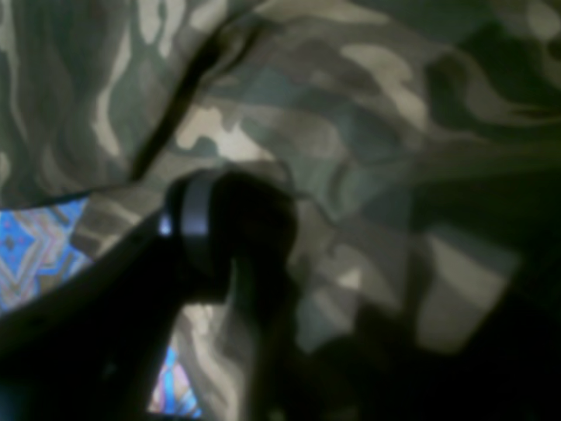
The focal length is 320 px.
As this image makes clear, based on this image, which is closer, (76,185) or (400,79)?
(400,79)

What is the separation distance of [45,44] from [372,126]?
0.414 ft

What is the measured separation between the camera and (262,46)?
0.100m

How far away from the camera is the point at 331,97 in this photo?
0.317ft

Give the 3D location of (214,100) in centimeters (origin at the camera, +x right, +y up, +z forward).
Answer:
(-2.2, 3.7, 10.9)

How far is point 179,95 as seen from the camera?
108 millimetres

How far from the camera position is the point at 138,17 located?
107 mm

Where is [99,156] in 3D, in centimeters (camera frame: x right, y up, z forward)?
(-6.6, 2.0, 11.7)

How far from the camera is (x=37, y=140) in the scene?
131mm

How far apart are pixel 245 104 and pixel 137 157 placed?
1.73 inches

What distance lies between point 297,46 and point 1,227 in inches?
6.22

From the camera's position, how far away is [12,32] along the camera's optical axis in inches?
4.90

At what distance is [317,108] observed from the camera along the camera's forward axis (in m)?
0.098

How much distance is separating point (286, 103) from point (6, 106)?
0.402 feet

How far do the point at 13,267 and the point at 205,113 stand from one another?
0.418 ft

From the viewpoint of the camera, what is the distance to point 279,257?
0.323 ft

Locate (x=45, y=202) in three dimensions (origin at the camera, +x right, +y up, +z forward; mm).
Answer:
(-100, 4, 137)

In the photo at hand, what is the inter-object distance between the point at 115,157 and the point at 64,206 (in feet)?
0.135

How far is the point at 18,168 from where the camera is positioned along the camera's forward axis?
0.138m
